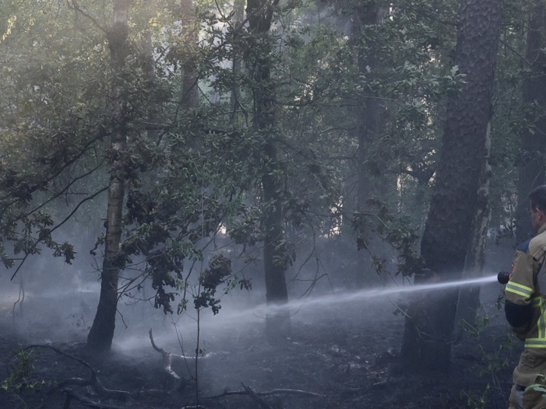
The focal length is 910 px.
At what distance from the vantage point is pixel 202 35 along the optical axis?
11.6m

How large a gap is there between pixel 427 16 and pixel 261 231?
390 cm

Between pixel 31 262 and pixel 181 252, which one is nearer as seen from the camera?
pixel 181 252

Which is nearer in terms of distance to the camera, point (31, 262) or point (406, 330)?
point (406, 330)

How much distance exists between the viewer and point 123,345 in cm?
1381

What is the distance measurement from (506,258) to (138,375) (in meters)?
15.6

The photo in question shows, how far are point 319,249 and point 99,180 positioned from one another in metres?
5.54

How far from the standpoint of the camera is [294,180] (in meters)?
12.0

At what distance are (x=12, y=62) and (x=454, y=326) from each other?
27.1 feet

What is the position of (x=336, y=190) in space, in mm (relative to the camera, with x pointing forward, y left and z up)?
(12010, -858, 192)

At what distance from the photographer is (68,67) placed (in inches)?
422

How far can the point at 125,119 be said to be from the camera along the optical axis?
10.4m

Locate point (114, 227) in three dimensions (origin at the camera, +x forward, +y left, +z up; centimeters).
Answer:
(1090, 187, -27)

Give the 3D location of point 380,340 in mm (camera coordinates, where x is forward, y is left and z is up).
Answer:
(13752, -1650, -2073)

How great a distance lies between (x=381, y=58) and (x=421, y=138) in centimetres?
401

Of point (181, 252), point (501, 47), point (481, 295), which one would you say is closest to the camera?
point (181, 252)

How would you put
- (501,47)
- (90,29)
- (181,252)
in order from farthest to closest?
(501,47)
(90,29)
(181,252)

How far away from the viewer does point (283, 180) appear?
11472 millimetres

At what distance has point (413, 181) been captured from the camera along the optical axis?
2037 centimetres

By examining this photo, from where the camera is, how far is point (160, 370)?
1190 cm

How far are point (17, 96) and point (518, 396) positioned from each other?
763 cm

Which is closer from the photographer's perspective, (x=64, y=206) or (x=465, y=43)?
(x=465, y=43)

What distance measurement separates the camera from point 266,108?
11.3m
